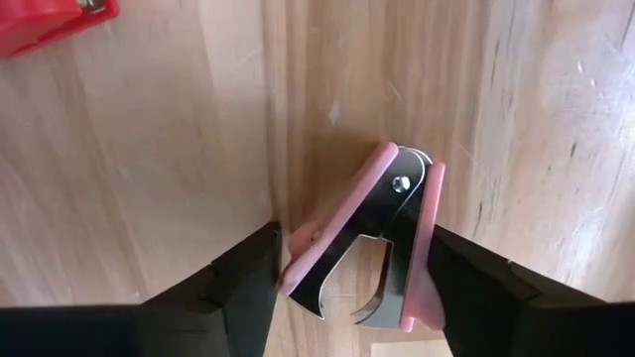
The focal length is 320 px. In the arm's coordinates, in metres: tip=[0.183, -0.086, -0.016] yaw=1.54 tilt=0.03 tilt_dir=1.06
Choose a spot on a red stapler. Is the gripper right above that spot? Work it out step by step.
Red stapler: at (50, 23)
Where the gripper would land: (354, 233)
Error right in the picture: about -0.077 m
Error up in the picture: about 0.064 m
Picture right, in the arm's axes = (cos(yaw), sin(yaw)) = (cos(1.54), sin(1.54)) = (0.031, 1.000)
Picture up, in the arm's axes = (-sin(yaw), cos(yaw)) = (-1.000, 0.031)
Move = error right * picture right + error up * picture up = -0.077 * (0.031, 1.000) + 0.064 * (-1.000, 0.031) = (-0.066, -0.075) m
New position = tip + move = (0.183, -0.086) + (-0.066, -0.075) = (0.117, -0.161) m
Distance to move = sqrt((-0.066)^2 + (-0.075)^2) = 0.100 m
Lined up (within 0.02 m)? 0.100 >= 0.02, so no
